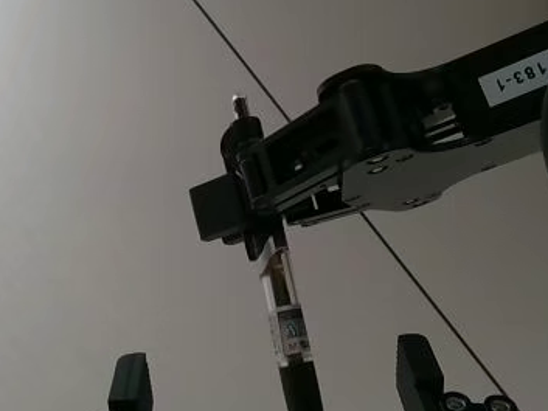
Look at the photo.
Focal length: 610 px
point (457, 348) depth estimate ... 63.4 centimetres.
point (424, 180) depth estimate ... 19.5 centimetres.
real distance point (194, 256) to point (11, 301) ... 16.7 centimetres.
